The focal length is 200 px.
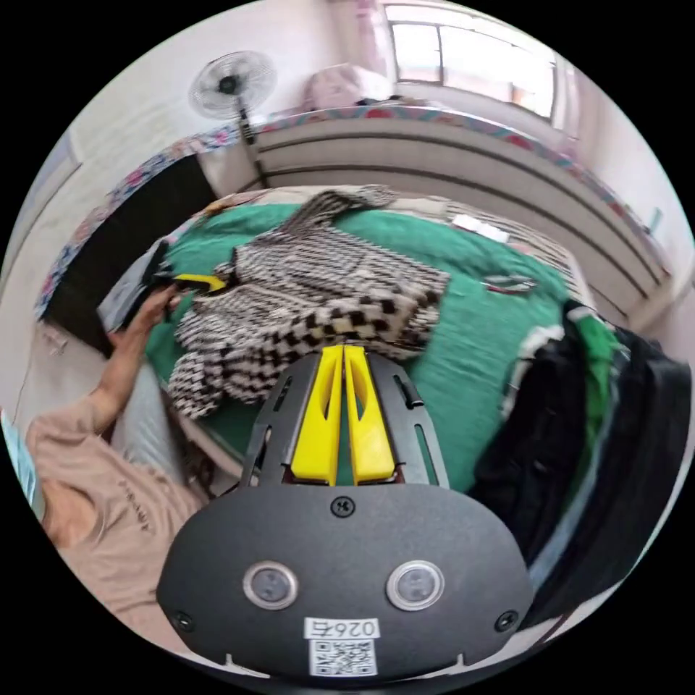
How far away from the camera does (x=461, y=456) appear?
11.34 inches

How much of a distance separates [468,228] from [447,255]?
0.610 feet

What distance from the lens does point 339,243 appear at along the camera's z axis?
502 millimetres

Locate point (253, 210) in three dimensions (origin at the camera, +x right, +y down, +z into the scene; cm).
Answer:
(-41.8, -61.4, 69.8)

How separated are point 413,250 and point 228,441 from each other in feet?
1.993

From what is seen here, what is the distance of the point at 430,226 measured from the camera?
0.505 meters

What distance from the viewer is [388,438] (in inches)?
2.78

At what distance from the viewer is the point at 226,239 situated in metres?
0.651

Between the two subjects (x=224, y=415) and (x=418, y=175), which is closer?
(x=224, y=415)

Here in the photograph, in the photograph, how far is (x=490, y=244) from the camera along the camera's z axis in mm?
455

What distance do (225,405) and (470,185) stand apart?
60.67 inches

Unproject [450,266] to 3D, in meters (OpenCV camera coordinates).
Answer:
(0.252, -0.216, 0.451)

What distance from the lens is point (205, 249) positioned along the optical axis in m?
0.652

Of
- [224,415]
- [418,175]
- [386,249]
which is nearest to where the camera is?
[224,415]

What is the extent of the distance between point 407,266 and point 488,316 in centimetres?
21.8

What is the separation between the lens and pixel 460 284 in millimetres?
427

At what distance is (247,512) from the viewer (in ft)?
0.133

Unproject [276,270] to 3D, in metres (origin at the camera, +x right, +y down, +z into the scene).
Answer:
(-0.194, -0.215, 0.488)

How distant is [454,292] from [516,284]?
0.639 feet

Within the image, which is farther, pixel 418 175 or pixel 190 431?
pixel 418 175

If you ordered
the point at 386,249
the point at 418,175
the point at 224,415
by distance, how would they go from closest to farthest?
the point at 224,415
the point at 386,249
the point at 418,175

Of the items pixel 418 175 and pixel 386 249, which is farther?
pixel 418 175

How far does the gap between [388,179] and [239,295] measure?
1239 mm
